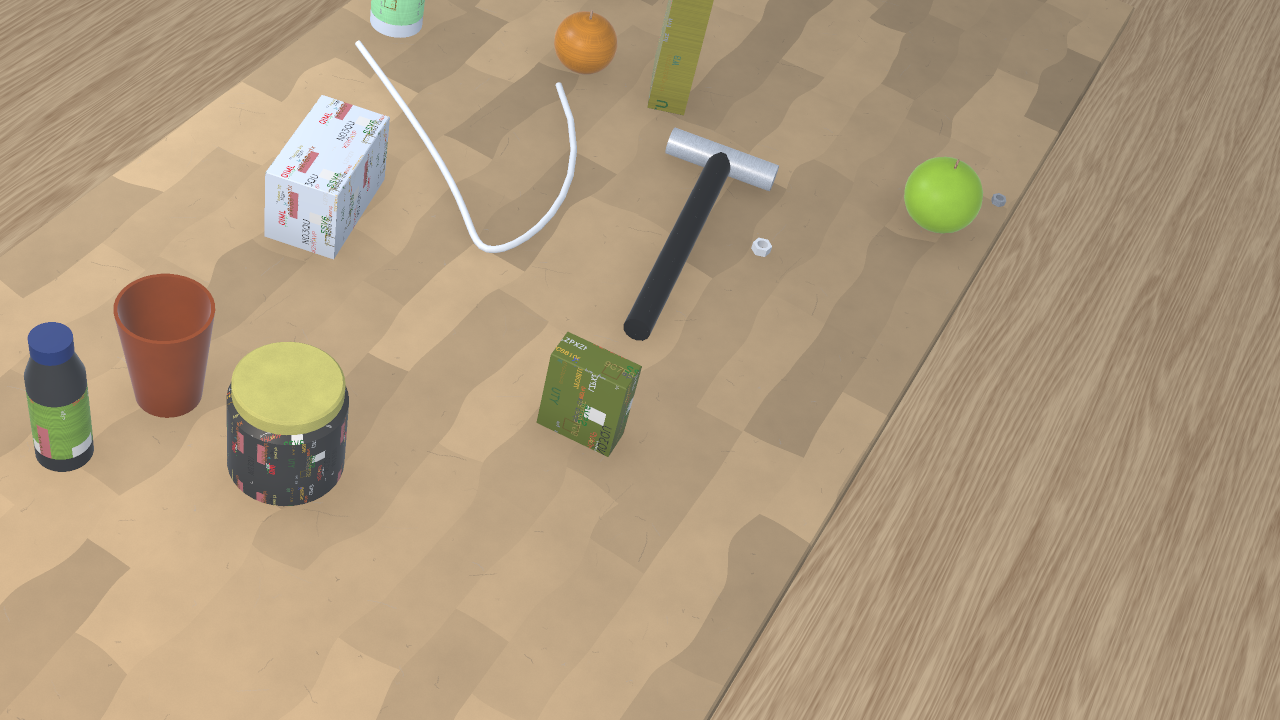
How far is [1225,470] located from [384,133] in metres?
1.431

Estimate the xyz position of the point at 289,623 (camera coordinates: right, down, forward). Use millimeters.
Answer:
(-251, 189, 1129)

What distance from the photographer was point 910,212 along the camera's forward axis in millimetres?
1541

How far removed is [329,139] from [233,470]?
1.101 feet

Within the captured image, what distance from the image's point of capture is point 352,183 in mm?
1360

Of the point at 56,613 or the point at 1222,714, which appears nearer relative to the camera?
the point at 56,613

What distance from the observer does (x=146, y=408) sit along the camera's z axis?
1.227 meters

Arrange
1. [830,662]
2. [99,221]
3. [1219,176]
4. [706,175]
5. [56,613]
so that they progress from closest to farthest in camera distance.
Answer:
[56,613]
[99,221]
[706,175]
[830,662]
[1219,176]

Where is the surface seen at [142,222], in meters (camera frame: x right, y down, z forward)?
(-0.433, -0.120, 1.370)

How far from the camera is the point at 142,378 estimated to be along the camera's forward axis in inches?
47.02

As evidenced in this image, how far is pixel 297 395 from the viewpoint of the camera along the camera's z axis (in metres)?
1.144

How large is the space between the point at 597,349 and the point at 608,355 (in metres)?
0.010

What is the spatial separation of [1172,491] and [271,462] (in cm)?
149.4

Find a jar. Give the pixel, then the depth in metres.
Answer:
(286, 423), 1.126 metres

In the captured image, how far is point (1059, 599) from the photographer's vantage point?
6.765ft

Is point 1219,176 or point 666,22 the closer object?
point 666,22

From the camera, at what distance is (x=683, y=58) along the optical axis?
156.2 cm

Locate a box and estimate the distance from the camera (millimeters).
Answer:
(588, 393), 1248 millimeters

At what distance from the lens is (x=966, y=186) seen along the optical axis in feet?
4.965
